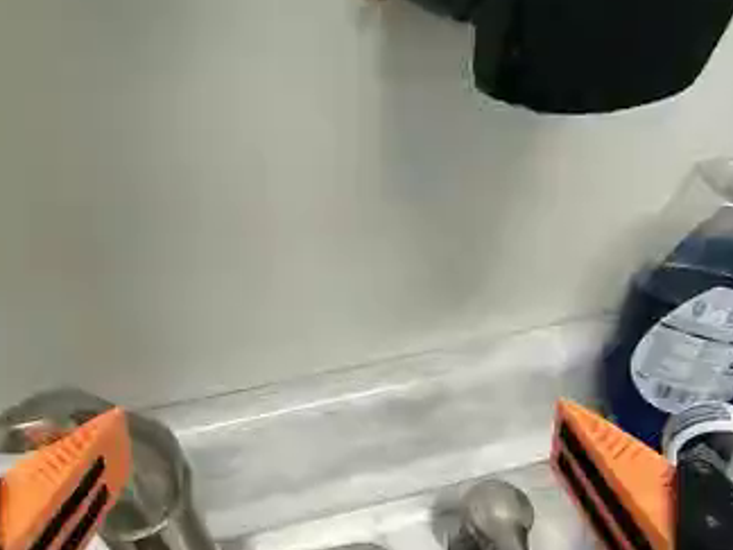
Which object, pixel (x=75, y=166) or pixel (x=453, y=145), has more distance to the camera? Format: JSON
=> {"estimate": "pixel (x=453, y=145)"}
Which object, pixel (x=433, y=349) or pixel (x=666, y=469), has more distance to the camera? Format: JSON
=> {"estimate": "pixel (x=433, y=349)"}
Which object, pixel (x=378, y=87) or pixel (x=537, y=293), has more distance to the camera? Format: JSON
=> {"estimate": "pixel (x=537, y=293)"}
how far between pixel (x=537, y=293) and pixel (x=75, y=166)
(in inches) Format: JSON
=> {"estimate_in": 11.9}
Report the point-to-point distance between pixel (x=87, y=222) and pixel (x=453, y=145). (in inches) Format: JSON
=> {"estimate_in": 7.7}
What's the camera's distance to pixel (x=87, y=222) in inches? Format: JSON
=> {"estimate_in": 10.5}
